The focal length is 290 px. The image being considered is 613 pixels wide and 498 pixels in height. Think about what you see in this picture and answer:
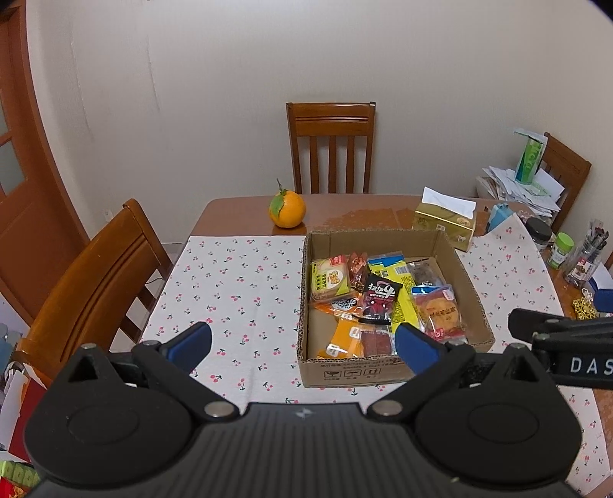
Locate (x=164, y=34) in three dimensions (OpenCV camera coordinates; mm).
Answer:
(-625, -1002, 868)

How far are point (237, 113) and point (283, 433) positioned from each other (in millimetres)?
1339

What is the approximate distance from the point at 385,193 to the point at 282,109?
65.9 centimetres

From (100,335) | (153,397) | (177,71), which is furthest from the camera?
(177,71)

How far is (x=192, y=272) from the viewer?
20.76 inches

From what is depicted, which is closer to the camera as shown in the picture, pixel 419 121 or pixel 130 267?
pixel 130 267

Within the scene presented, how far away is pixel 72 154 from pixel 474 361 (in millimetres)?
2028

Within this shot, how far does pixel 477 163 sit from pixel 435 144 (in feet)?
0.907

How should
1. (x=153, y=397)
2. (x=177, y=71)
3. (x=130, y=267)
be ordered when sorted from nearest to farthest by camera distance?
(x=153, y=397), (x=130, y=267), (x=177, y=71)

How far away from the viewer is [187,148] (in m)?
1.275

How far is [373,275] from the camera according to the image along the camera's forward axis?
443 mm

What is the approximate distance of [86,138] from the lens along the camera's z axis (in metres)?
1.198

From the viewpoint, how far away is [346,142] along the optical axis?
1199mm

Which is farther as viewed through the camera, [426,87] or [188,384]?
[426,87]

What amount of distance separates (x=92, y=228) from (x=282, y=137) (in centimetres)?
151.8

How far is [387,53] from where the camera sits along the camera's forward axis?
93.7 cm

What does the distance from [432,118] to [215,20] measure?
1.069 metres

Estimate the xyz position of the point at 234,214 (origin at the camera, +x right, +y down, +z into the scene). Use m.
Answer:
(-0.167, -0.104, 0.676)

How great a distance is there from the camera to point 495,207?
0.534 m

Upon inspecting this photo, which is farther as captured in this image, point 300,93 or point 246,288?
point 300,93

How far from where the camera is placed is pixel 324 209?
0.675m

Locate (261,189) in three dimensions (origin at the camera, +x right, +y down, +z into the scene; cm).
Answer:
(-21.4, -34.6, 142.3)

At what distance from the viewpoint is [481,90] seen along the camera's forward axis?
38.24 inches
